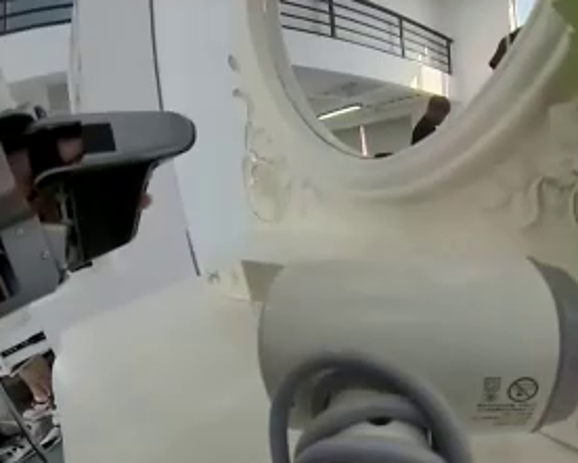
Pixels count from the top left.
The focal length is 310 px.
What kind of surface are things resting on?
A smooth, off-white tabletop.
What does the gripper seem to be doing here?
It seems to be reaching toward or handling an appliance on a piece of furniture.
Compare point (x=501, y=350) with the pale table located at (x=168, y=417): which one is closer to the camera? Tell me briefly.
Closer: point (x=501, y=350)
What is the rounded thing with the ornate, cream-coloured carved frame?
It is a mirror, showing a reflection of the room.
